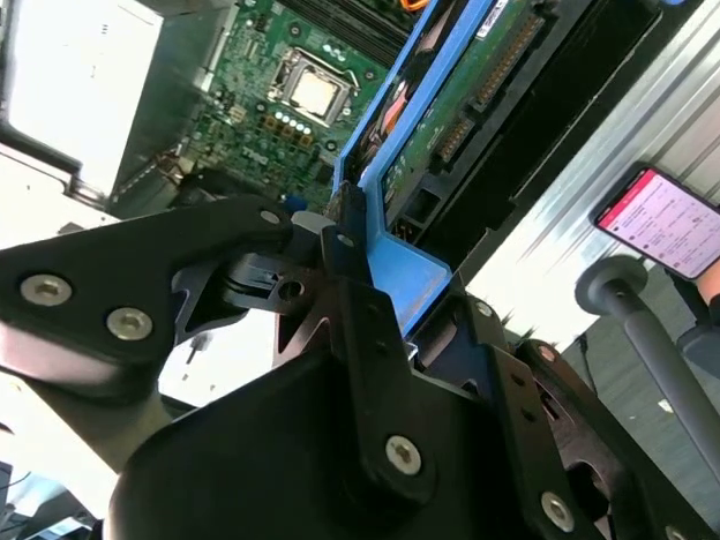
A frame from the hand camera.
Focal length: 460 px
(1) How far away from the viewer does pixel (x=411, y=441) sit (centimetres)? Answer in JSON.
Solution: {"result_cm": 7.0}
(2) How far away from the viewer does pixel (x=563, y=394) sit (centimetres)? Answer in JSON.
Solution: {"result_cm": 11.0}
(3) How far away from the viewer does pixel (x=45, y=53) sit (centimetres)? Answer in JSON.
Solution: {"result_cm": 27.4}
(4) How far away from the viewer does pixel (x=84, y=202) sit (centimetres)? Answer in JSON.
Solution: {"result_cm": 31.7}
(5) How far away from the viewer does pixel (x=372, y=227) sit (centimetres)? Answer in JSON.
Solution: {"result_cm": 13.9}
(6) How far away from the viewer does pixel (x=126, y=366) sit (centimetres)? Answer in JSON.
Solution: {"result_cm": 6.4}
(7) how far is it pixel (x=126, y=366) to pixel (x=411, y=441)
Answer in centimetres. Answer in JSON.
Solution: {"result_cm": 4.3}
